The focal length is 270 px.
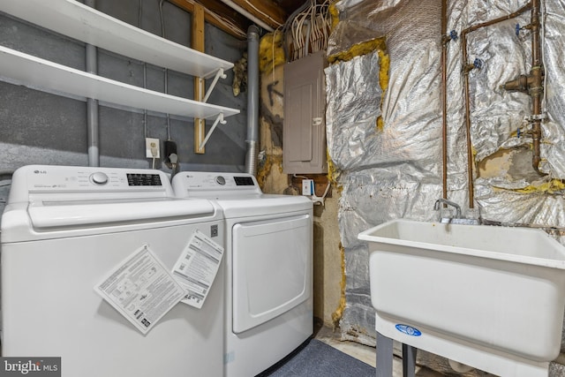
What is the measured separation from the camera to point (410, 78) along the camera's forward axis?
4.86 ft

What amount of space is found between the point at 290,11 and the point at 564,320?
7.97ft

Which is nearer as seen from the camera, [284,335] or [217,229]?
[217,229]

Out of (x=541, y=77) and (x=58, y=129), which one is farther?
(x=58, y=129)

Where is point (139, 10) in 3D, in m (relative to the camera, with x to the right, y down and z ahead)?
(-0.89, -1.10, 1.68)

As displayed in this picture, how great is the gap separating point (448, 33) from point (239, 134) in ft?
5.01

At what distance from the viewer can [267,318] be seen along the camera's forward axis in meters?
1.38

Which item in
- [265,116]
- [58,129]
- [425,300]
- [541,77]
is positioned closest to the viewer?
[425,300]

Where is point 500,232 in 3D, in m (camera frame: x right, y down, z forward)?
(0.94, 0.19, 1.18)

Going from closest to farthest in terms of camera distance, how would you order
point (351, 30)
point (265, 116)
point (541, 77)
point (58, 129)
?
point (541, 77) → point (58, 129) → point (351, 30) → point (265, 116)

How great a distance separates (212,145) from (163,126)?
374mm

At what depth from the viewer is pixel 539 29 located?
44.9 inches

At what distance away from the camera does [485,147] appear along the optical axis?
1.28 m

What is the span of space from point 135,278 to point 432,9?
6.10ft

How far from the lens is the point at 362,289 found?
1664mm

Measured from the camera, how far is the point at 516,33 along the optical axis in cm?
121

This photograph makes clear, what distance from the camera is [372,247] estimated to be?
1.03m

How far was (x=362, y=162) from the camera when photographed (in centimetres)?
166

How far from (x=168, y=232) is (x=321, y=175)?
3.77 ft

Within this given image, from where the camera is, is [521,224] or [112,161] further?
[112,161]

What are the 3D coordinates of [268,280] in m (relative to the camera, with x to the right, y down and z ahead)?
(-0.07, 0.47, 1.39)

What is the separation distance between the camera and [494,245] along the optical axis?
1191 mm

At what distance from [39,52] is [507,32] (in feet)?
7.36
